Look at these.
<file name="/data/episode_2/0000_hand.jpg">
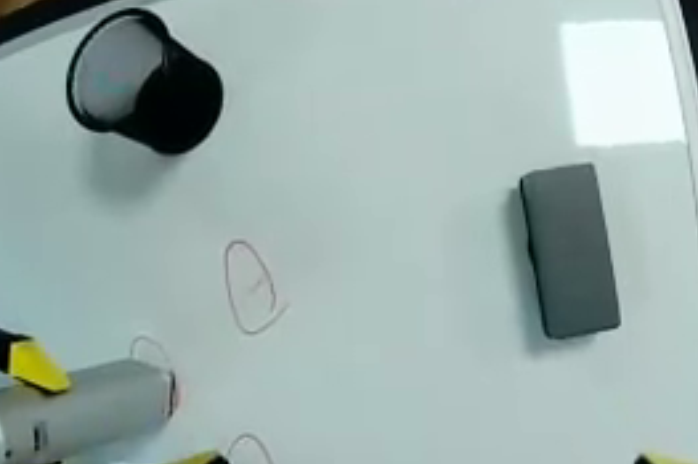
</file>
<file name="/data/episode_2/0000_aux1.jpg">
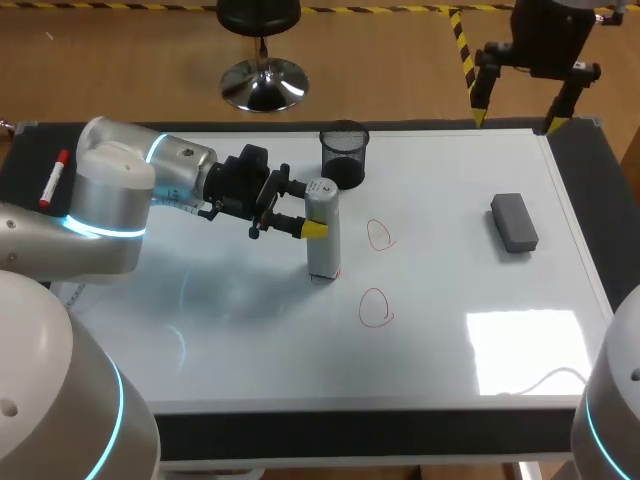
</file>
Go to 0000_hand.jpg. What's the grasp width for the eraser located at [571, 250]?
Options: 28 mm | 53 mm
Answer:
53 mm
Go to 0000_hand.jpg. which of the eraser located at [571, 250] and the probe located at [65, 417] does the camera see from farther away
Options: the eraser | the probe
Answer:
the eraser
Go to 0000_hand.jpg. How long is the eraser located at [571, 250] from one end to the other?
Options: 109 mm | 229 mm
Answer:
109 mm
